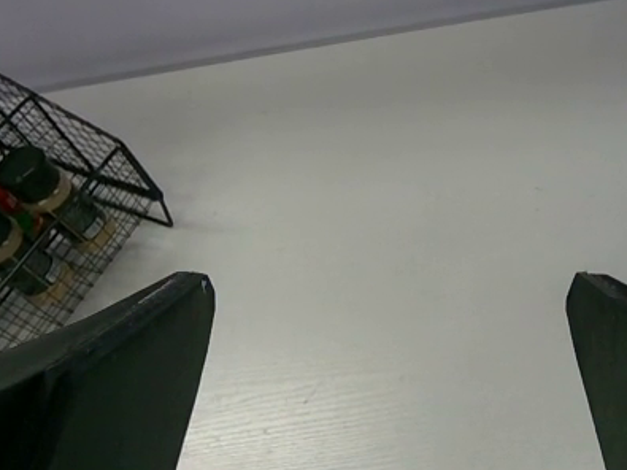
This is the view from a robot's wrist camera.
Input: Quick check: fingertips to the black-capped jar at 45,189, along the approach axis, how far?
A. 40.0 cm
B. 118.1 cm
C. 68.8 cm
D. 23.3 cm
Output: D. 23.3 cm
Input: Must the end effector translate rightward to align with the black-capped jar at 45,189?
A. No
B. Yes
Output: A. No
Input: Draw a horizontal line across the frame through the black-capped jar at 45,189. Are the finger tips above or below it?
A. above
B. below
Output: B. below
